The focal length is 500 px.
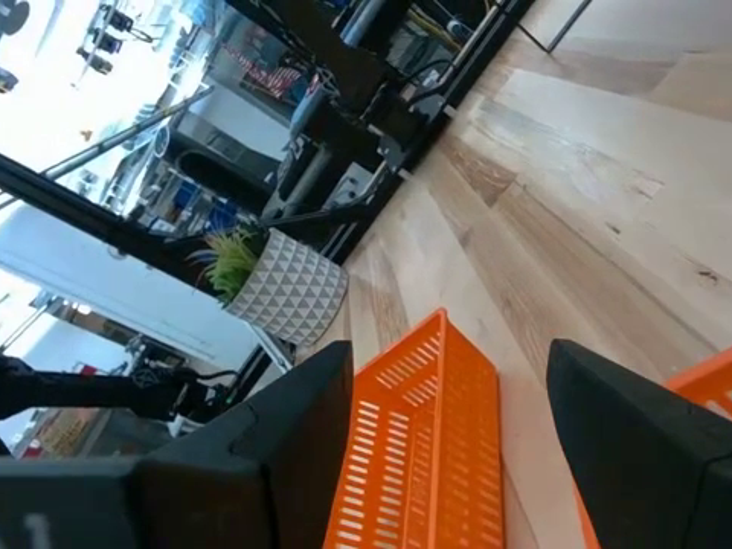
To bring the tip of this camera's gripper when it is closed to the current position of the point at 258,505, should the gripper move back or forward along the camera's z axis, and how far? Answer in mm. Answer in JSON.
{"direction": "back", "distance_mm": 51}

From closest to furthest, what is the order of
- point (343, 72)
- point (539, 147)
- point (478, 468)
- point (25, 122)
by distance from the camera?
point (478, 468) < point (539, 147) < point (343, 72) < point (25, 122)

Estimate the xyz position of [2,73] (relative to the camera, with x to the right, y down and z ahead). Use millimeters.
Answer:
(-2333, -1293, 3393)

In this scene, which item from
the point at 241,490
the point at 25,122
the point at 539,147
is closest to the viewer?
the point at 241,490

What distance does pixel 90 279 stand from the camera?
361.5 centimetres

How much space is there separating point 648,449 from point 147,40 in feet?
14.356

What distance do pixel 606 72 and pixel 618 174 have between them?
145 mm

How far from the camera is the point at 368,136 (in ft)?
3.787

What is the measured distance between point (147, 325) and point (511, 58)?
141.87 inches

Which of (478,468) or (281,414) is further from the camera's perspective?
(478,468)

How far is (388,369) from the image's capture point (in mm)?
362

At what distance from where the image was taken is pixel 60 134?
3699 mm

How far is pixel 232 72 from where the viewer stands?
12.865 ft

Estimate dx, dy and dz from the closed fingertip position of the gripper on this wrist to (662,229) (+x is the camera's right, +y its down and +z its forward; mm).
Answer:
(151, -45, 163)

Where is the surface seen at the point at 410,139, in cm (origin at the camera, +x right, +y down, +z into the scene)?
(7.0, -20.6, 75.4)

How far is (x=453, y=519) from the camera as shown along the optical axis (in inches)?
9.12

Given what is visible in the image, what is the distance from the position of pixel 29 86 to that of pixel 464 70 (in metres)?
3.755

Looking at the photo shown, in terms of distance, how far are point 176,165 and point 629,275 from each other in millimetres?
2118

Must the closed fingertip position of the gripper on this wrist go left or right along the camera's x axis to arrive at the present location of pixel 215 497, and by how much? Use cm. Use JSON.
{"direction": "left", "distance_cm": 3.4}

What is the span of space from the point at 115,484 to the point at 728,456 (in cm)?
6.6

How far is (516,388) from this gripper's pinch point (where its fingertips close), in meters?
0.224

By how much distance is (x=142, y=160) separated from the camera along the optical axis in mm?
3936

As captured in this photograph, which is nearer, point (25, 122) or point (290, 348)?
point (290, 348)

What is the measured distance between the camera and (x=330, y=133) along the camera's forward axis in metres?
1.166

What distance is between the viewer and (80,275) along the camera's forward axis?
359.7 cm

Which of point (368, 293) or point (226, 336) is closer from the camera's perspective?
point (368, 293)

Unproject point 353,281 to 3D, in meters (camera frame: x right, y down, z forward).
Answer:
(-0.017, 0.010, 0.741)
